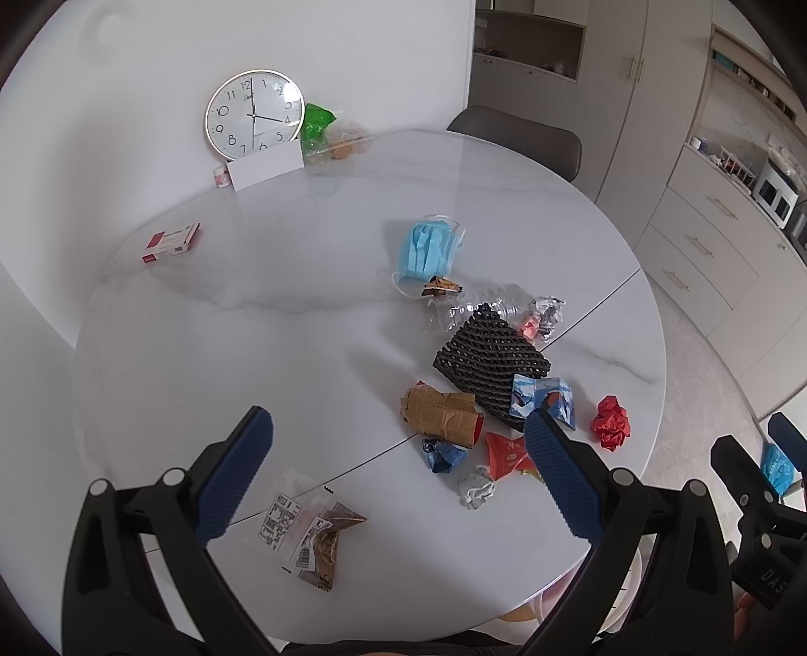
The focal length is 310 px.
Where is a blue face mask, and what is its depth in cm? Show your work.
Location: (429, 247)
Endpoints: (402, 245), (454, 253)
Span in pixels = √((454 - 402)² + (253 - 245)²) = 53 px
True span ≈ 8.0 cm
Distance from the camera = focal length · true span / span in pixels = 310 · 8.0 / 53 = 46.8 cm
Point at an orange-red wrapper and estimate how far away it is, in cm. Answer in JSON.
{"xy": [612, 427], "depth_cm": 27.9}
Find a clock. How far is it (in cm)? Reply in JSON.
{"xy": [256, 112], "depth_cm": 55.7}
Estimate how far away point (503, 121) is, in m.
0.846
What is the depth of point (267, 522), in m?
0.229
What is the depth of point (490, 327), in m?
0.337
